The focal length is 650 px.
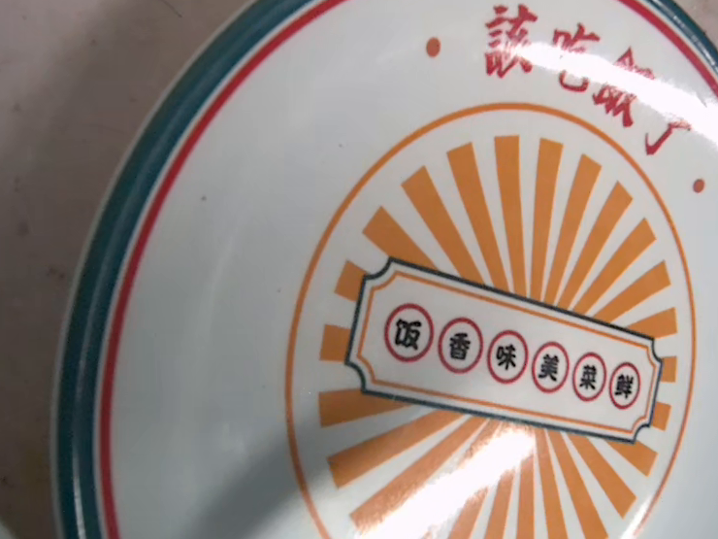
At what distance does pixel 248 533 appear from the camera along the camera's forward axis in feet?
0.40

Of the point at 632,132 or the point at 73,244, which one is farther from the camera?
the point at 632,132

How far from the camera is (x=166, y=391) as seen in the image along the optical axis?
0.371 ft

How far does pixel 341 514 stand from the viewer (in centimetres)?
12.9

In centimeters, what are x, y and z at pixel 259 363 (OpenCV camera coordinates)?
(-1.7, 1.6, 12.1)

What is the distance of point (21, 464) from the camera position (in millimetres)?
116

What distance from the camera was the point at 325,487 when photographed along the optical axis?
0.13 m

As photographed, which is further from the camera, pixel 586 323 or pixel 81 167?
pixel 586 323

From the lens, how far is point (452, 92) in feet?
0.43

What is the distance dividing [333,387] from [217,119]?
1.96 inches

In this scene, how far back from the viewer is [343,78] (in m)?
0.12

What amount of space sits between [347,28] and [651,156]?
0.253 ft

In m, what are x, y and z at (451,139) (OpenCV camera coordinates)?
(0.020, -0.024, 0.133)

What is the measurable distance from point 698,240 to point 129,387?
130 millimetres

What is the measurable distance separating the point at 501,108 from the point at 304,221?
0.156 feet

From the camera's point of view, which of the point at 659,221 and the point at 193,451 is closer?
the point at 193,451

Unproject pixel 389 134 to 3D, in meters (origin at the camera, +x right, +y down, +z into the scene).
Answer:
(0.007, -0.024, 0.128)

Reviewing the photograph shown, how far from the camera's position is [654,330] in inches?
6.00

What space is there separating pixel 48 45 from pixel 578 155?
103mm

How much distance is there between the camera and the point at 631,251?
149 millimetres

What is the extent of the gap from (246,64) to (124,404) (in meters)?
0.06
